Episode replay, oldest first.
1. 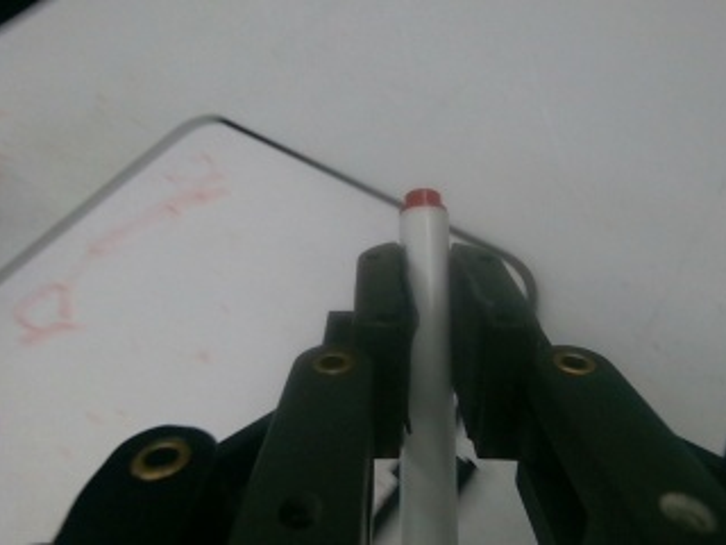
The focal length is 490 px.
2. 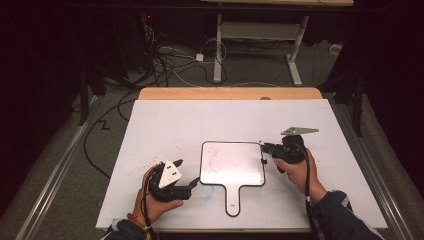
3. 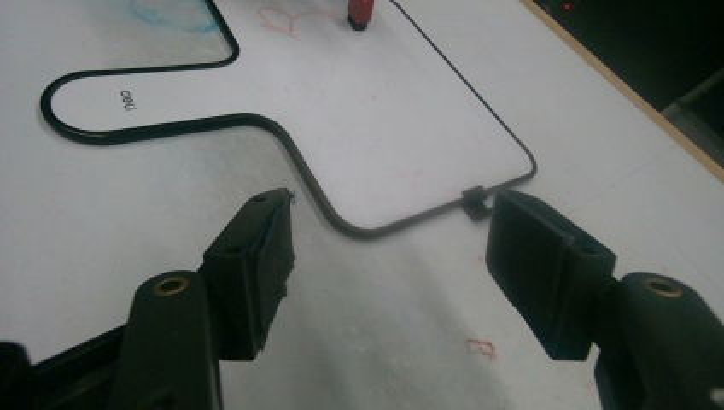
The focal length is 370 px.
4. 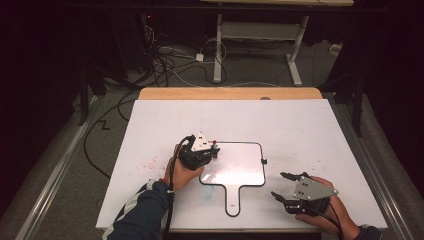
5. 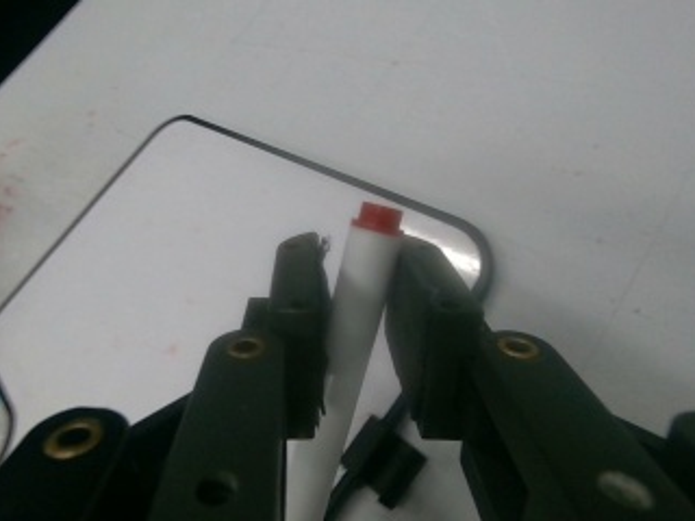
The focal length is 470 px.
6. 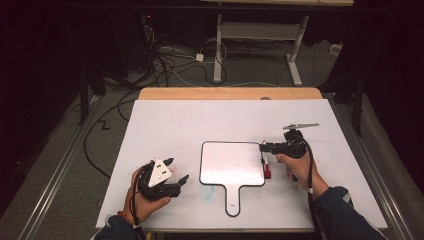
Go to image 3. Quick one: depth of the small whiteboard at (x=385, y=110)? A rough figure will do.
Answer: approx. 23cm
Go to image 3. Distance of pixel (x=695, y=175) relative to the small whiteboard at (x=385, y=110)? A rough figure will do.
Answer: approx. 31cm
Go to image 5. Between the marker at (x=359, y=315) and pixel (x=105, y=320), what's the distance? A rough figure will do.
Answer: approx. 15cm
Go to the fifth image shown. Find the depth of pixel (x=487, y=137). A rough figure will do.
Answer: approx. 17cm
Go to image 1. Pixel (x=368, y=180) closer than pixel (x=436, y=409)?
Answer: no
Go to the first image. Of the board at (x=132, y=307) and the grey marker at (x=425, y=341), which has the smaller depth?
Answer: the grey marker
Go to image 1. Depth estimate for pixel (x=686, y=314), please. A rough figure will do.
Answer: approx. 15cm
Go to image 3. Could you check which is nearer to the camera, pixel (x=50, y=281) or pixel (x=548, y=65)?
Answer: pixel (x=50, y=281)
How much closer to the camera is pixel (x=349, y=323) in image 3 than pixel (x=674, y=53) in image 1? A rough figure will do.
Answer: 7cm
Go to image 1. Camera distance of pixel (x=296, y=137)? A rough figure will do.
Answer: approx. 24cm
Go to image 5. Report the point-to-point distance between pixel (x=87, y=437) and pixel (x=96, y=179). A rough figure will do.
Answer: approx. 24cm
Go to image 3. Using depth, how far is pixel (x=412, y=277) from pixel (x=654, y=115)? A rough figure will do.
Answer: approx. 44cm
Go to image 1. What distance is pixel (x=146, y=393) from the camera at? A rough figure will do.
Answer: approx. 17cm
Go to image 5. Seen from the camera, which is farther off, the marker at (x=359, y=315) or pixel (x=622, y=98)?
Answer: pixel (x=622, y=98)
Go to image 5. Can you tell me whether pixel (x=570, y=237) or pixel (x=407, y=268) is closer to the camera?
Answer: pixel (x=407, y=268)
